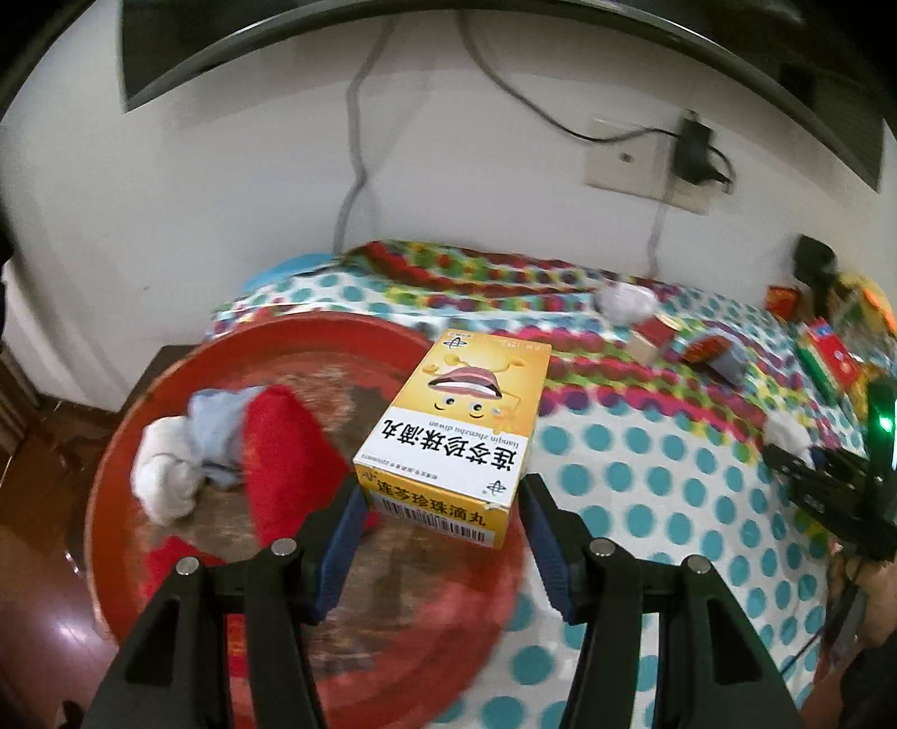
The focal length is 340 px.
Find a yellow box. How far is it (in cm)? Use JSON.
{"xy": [443, 456], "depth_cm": 10.2}
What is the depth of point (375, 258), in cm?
36.4
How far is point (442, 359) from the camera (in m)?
0.14
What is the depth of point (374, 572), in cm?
17.6
